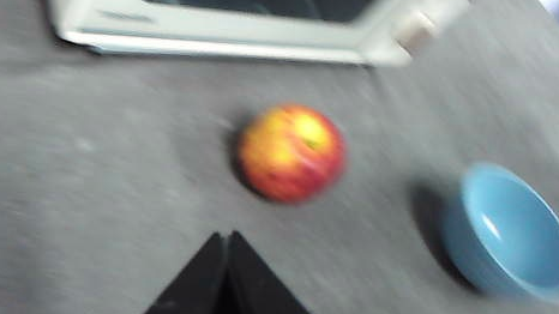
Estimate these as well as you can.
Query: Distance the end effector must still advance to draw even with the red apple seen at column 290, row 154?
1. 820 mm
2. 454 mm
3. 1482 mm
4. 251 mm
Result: 4.
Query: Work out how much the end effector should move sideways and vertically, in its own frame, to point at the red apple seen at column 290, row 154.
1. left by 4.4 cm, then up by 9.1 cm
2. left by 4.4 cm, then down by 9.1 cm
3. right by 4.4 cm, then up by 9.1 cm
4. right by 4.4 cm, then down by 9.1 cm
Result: 4.
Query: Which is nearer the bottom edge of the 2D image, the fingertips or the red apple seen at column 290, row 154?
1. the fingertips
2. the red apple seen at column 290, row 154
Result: 1.
